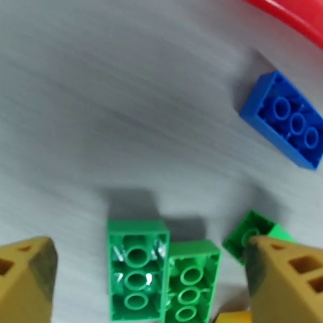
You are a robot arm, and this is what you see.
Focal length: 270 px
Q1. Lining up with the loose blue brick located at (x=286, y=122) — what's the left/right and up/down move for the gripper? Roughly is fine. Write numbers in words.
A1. Eight centimetres right; two centimetres up.

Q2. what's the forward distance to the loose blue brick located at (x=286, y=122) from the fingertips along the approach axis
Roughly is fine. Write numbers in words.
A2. Seven centimetres.

